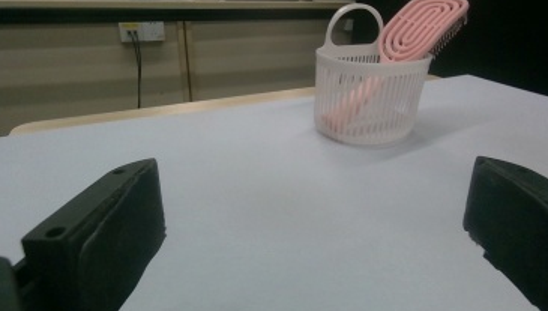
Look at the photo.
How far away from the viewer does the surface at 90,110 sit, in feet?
4.4

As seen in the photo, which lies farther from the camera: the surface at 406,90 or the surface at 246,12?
surface at 246,12

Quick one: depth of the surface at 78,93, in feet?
4.2

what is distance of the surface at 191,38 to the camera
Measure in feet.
4.6

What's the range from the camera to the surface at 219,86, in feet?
5.2

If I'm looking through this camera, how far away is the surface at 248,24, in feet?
4.9

